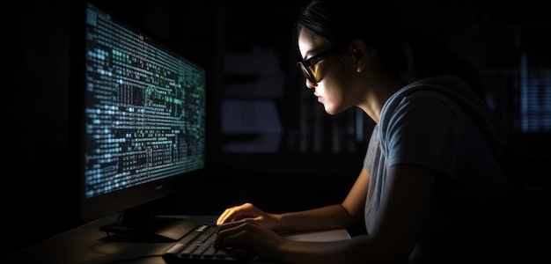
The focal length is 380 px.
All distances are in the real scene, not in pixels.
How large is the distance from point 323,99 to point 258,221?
0.38 m

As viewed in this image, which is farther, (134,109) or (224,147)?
(224,147)

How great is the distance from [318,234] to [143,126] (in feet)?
1.73

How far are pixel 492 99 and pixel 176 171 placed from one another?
1.71 metres

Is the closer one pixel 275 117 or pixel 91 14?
pixel 91 14

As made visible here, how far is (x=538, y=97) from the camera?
1978mm

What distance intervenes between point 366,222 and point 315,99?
1.09 metres

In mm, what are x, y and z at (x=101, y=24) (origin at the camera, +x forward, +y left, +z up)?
(723, 329, 204)

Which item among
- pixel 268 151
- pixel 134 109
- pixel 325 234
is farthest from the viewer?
pixel 268 151

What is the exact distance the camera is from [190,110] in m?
1.19

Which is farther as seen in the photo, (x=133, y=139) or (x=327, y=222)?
(x=327, y=222)

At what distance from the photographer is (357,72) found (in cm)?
101

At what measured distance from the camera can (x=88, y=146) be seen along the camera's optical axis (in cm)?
68

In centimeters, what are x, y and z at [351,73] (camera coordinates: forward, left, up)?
(101, -20, 15)

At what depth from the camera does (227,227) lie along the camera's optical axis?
84 centimetres

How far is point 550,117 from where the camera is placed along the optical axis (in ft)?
6.37

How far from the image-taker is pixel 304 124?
211cm

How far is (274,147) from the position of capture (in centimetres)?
208

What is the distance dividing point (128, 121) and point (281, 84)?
1.38 metres

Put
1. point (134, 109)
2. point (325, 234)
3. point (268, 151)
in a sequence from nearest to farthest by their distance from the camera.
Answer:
point (134, 109) < point (325, 234) < point (268, 151)

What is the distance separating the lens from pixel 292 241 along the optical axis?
2.49 ft

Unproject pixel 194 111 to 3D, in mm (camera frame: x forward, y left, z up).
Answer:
(1230, 262, 67)

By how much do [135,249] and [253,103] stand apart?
1.36m
